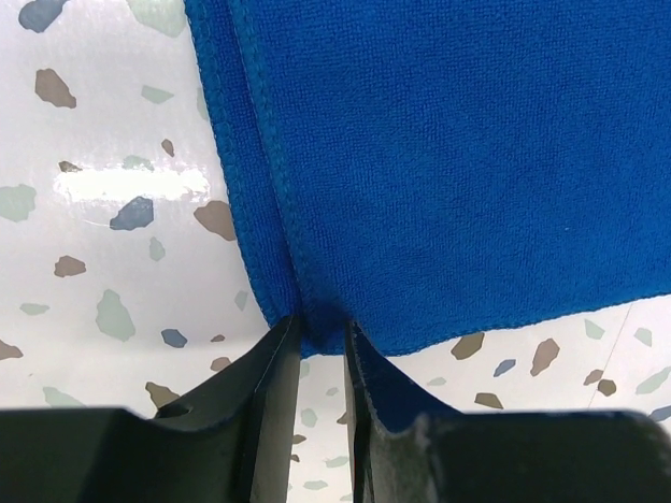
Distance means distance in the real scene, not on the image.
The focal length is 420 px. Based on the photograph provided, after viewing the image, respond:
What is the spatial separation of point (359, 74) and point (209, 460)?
108 mm

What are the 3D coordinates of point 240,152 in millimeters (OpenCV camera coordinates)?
(-29, -30, 128)

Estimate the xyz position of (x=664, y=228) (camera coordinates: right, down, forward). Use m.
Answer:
(0.128, -0.009, 0.160)

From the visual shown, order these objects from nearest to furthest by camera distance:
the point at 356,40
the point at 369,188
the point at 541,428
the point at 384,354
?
the point at 541,428 < the point at 356,40 < the point at 369,188 < the point at 384,354

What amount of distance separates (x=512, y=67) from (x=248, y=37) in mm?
78

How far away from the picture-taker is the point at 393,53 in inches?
4.74

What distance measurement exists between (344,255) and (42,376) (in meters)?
0.122

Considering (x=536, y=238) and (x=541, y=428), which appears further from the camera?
(x=536, y=238)

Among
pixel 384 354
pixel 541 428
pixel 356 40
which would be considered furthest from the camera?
pixel 384 354

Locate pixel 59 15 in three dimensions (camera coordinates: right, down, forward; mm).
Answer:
(-71, -61, 109)

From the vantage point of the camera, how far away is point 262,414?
0.084 m

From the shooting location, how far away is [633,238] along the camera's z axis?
0.524 ft

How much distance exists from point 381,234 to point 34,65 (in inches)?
4.37

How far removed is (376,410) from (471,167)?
96 mm

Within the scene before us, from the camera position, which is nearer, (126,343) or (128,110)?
(128,110)

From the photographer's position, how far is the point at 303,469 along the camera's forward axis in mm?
197

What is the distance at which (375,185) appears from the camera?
138 millimetres

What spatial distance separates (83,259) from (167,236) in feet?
0.094

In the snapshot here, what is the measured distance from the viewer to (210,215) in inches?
5.42

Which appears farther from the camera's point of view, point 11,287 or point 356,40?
point 11,287

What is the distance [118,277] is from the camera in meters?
0.143

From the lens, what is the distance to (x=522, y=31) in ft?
0.399

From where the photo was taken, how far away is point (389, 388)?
0.085 meters
